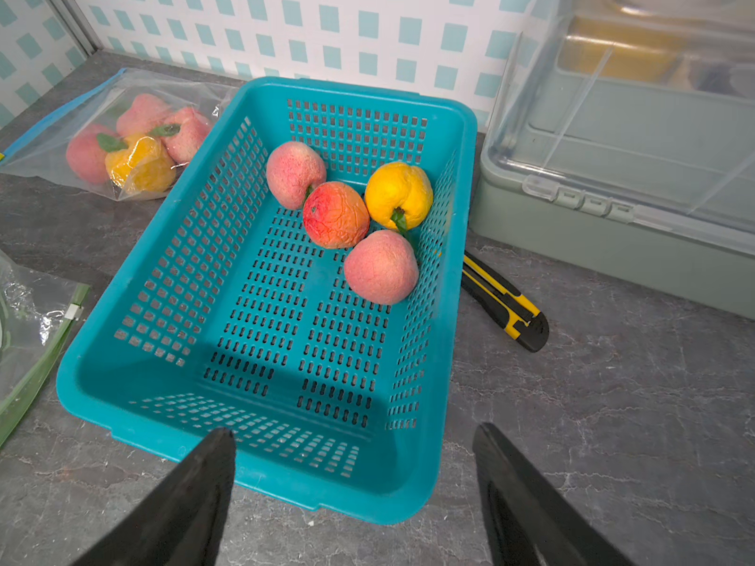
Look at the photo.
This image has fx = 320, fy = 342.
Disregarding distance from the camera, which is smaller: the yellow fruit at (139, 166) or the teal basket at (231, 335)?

The yellow fruit

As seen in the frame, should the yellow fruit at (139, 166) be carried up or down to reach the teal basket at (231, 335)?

Down

